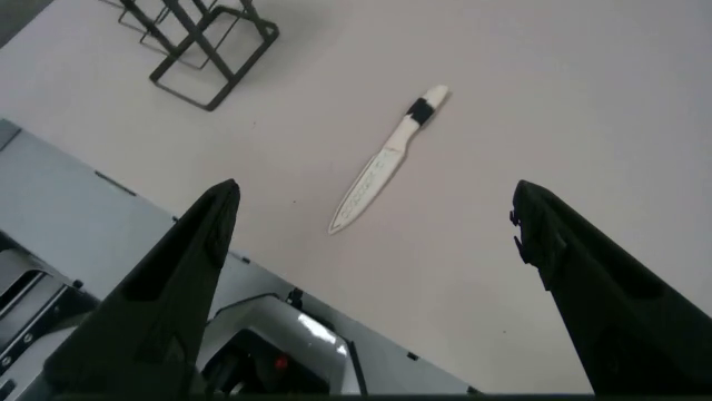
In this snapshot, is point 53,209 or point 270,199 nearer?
point 270,199

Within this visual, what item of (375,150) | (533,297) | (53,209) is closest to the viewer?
(533,297)

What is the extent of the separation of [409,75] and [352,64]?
71 millimetres

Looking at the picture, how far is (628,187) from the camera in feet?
1.021

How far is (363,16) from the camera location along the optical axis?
44.8 cm

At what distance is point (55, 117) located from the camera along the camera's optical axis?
492mm

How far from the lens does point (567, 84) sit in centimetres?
36.0

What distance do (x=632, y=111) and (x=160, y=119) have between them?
0.514 m

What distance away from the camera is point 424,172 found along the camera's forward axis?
354 millimetres

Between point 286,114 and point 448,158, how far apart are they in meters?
0.188

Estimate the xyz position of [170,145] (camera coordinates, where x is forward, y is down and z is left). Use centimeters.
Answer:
(43.0, -6.6, 21.4)

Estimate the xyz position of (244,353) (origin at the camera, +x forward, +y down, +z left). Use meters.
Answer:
(0.890, 0.376, 0.263)

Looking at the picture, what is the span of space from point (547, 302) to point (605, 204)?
0.102 m

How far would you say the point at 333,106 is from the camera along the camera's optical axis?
40.4 centimetres

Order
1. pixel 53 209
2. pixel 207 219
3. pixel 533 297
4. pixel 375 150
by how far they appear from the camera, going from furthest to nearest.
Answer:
pixel 53 209, pixel 375 150, pixel 533 297, pixel 207 219

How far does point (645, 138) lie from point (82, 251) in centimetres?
168.4

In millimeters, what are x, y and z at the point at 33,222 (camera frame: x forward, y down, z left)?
(1466, 87, 1286)

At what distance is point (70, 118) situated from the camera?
0.484m

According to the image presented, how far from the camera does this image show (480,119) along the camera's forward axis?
36.3cm

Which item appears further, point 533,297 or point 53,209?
point 53,209

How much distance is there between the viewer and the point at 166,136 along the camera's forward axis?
0.437 meters

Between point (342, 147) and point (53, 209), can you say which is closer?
point (342, 147)

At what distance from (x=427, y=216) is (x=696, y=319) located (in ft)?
0.878
